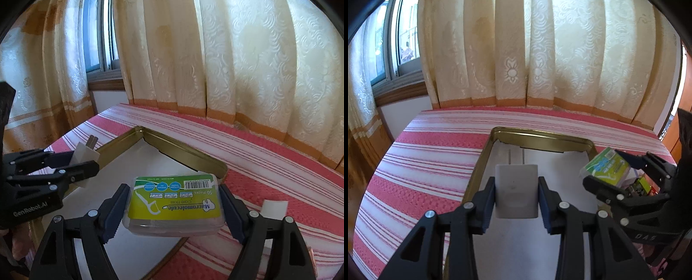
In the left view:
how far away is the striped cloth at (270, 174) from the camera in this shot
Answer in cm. Depth: 21.7 centimeters.
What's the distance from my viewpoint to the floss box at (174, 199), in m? The camera is 0.097 meters from the floss box at (174, 199).
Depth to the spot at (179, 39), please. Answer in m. About 0.288 meters.
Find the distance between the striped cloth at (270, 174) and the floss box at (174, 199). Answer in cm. It's about 23.4 centimeters.
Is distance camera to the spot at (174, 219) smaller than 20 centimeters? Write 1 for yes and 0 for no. 1
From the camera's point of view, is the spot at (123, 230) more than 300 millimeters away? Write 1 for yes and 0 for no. 0
